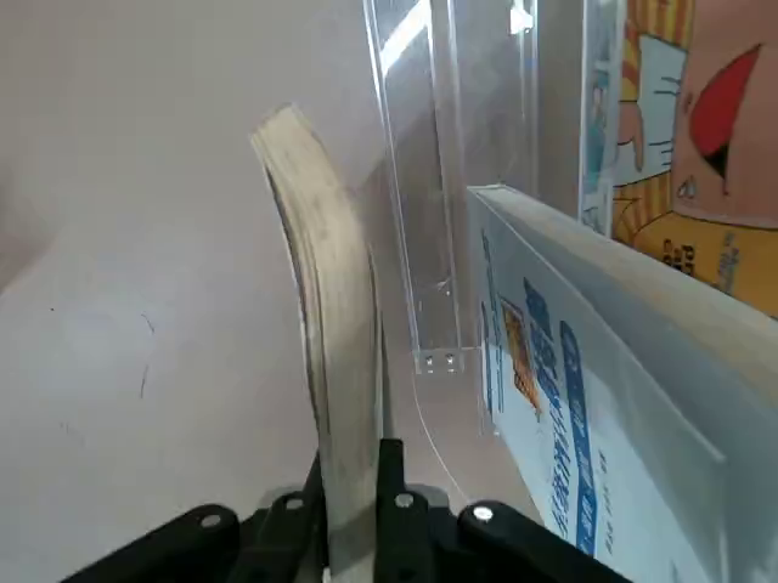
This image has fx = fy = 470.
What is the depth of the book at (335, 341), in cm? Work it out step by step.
Physical size ≈ 2.1 cm
Opposite edges: (304, 347), (379, 334)
Size in the image = √((379 - 304)² + (347 - 334)²) = 76 px
Distance from the camera = focal length × physical size / size in the image = 470 × 2.1 / 76 = 13.0 cm
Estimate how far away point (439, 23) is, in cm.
32.7
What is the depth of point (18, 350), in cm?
49.0
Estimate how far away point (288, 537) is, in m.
0.10
